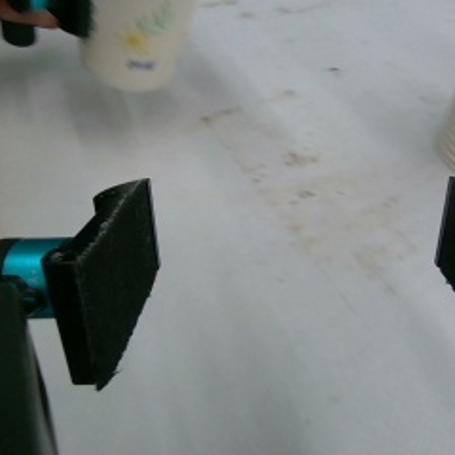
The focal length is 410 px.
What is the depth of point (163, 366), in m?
0.175
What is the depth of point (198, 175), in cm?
25.1
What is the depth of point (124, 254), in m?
0.089
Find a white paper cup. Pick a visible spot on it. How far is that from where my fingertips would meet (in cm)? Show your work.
Where the fingertips would meet: pixel (297, 251), depth ≈ 11.2 cm
White paper cup: pixel (133, 44), depth ≈ 21.5 cm
Forward = object depth - fingertip depth = 21.5 - 11.2 = 10.3 cm
Right of the fingertips ≈ -7.8 cm
Down from the fingertips ≈ -10.2 cm
Total distance = √(forward² + right² + down²) = √(10.3² + (-7.8)² + (-10.2)²) = 16.5 cm
